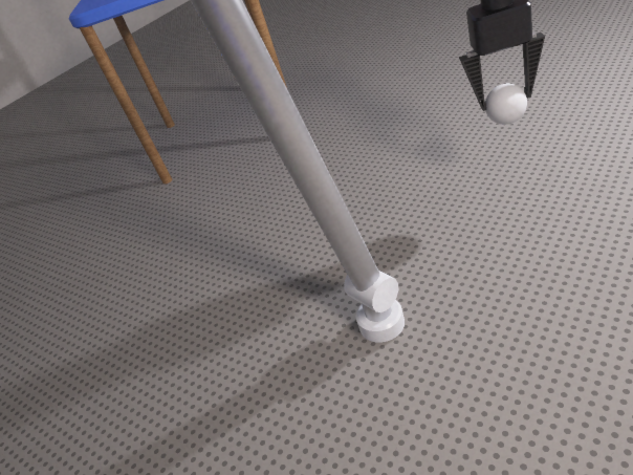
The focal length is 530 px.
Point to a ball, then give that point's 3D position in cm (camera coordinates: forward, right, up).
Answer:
[505,104], at (86.2, 30.6, 21.5)

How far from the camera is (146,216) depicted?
4.464 feet

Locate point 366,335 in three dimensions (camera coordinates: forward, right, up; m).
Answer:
(0.845, 0.079, -0.155)

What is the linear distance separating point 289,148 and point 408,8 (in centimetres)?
168.0

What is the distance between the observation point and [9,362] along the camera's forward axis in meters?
1.060

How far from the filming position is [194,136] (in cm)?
166.4

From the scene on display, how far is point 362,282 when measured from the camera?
2.546 feet

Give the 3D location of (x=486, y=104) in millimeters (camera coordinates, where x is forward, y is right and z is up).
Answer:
(888, 284, 222)

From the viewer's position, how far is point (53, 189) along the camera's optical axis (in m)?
1.646

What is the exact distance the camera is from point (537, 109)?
124.9cm

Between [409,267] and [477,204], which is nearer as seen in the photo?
[409,267]

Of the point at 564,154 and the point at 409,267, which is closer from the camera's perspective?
the point at 409,267

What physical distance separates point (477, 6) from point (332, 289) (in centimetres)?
51.9

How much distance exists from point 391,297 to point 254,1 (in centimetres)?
81.9

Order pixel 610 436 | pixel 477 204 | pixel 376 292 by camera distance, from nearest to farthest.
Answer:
1. pixel 610 436
2. pixel 376 292
3. pixel 477 204

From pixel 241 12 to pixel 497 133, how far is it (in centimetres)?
85.7

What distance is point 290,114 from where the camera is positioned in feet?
1.918

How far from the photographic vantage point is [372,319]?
83.4cm
